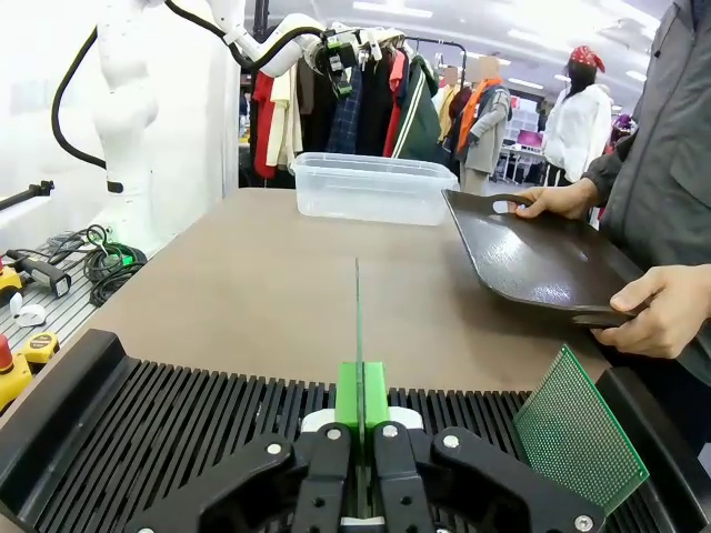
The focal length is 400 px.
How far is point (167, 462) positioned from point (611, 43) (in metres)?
6.034

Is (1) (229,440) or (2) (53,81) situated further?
(2) (53,81)

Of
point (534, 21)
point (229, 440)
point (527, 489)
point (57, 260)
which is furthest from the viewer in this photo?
point (534, 21)

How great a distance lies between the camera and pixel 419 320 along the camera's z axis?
17.84 inches

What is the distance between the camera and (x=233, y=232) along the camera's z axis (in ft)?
2.174

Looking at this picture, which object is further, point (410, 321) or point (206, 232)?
point (206, 232)

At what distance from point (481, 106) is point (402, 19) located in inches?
123.94

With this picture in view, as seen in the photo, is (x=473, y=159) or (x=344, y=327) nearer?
(x=344, y=327)

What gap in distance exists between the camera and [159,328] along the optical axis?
1.256 ft

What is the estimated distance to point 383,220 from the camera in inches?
30.90

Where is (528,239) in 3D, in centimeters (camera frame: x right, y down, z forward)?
(26.5, -5.5, 57.7)

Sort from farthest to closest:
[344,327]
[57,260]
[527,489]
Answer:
[57,260], [344,327], [527,489]

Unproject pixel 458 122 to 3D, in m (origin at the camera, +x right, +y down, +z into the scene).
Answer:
(0.895, -1.340, 3.271)

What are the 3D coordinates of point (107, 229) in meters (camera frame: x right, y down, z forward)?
(-0.579, -0.107, 0.804)

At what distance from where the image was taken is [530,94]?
741.8cm

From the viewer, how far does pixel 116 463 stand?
201 millimetres

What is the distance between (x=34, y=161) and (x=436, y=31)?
19.544 ft

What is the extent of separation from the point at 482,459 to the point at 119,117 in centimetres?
89.6

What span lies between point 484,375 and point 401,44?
6.535 feet

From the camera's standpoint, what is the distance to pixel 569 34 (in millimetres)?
4146

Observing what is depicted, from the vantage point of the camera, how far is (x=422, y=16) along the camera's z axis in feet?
15.788

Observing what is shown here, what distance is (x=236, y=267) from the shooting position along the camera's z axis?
53.7 cm

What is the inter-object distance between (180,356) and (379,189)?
0.503 metres
